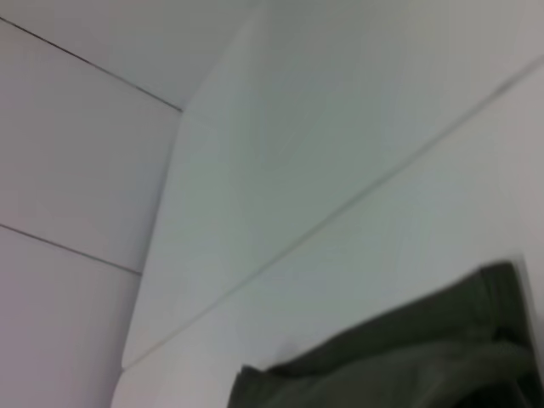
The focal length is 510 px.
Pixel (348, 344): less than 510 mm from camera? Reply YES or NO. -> YES
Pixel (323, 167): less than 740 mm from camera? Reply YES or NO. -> YES
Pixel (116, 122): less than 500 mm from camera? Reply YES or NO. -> NO
